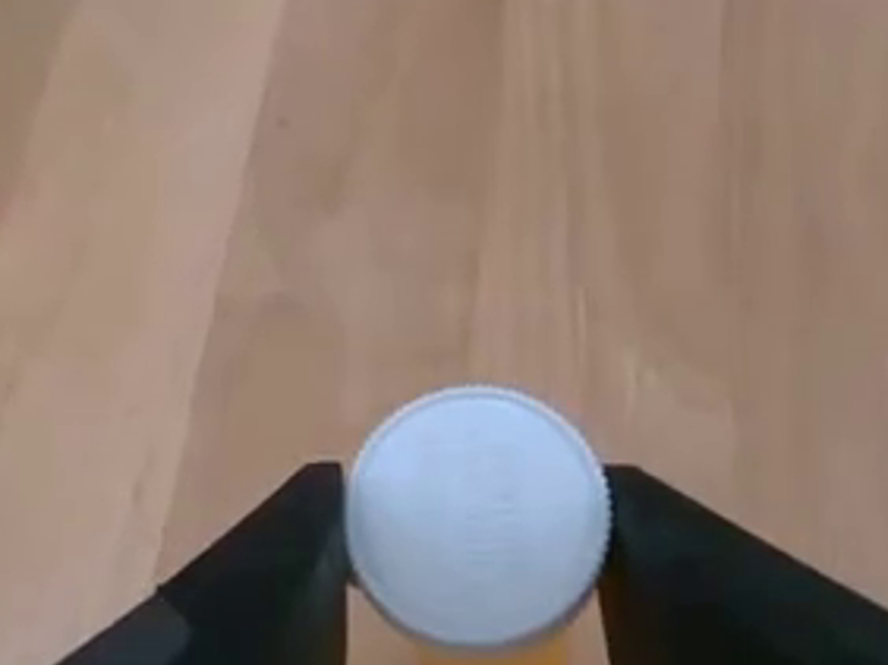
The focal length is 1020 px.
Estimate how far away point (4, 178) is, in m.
0.20
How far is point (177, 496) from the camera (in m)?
0.17
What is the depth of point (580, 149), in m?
0.20
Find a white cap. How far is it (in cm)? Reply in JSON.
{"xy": [480, 518], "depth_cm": 9.8}
